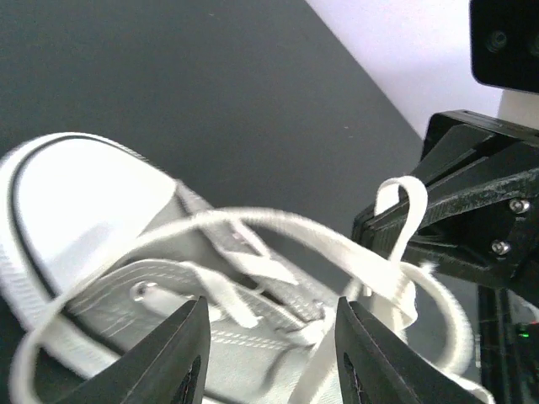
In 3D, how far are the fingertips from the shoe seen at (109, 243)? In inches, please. Approx. 3 in.
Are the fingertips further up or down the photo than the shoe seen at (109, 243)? Down.
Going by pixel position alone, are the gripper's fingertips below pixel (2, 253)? Yes.
